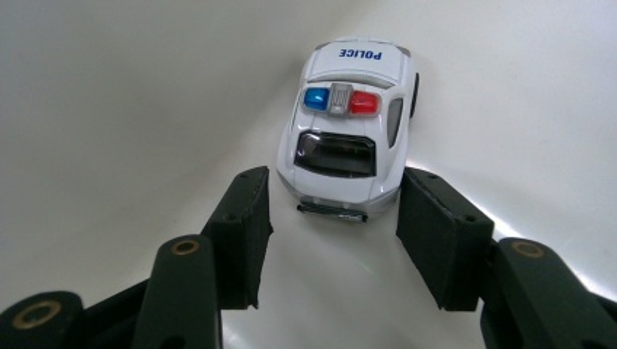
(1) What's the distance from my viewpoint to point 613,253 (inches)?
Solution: 4.2 in, roughly.
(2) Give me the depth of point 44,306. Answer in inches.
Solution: I'd estimate 2.2 in.
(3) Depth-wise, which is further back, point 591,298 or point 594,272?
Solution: It would be point 594,272.
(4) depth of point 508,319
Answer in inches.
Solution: 2.5 in.
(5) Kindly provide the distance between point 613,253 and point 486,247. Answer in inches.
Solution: Estimated: 2.9 in.
